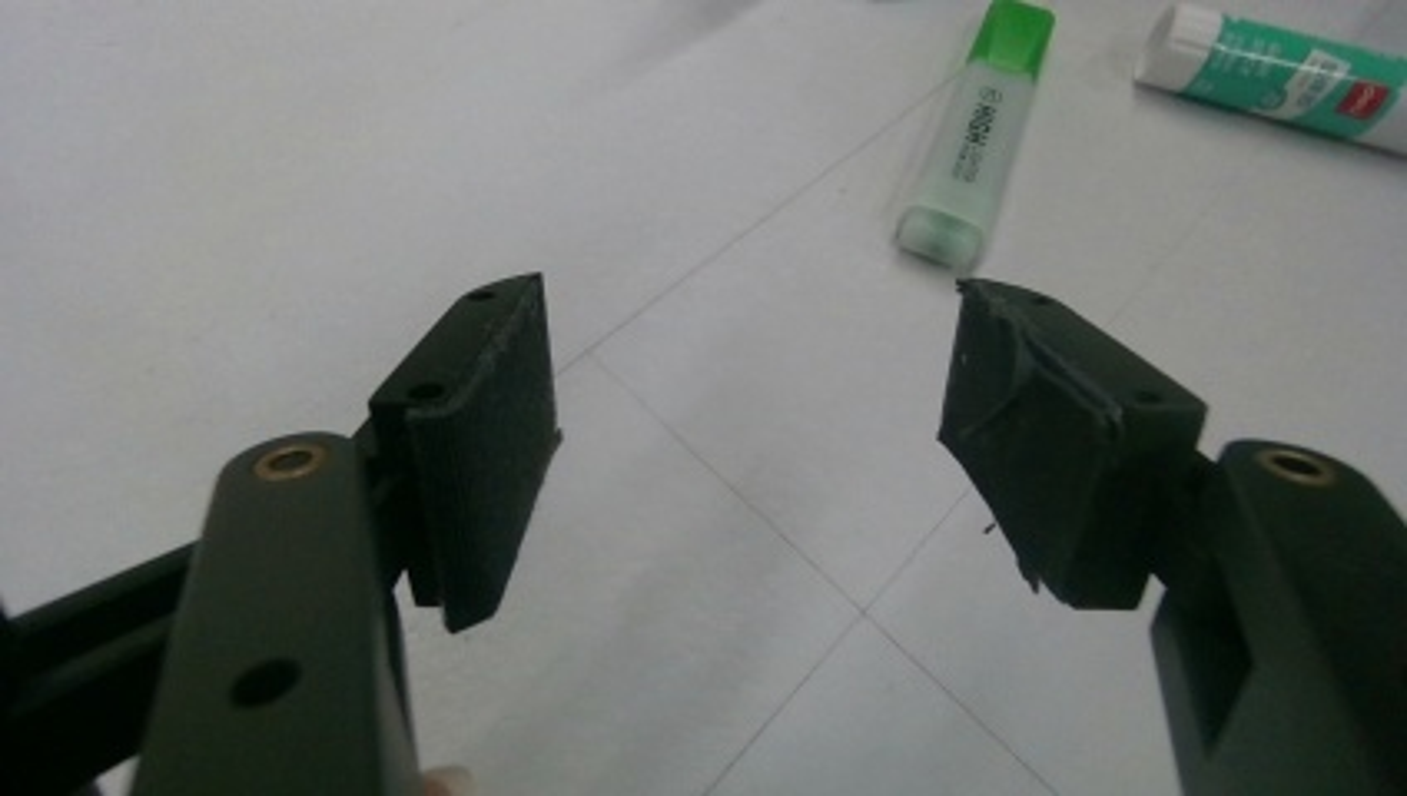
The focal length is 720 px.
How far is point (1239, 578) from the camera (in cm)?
6.5
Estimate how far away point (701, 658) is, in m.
0.151
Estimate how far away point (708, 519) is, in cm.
16.6
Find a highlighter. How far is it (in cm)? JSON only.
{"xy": [944, 223], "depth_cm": 19.7}
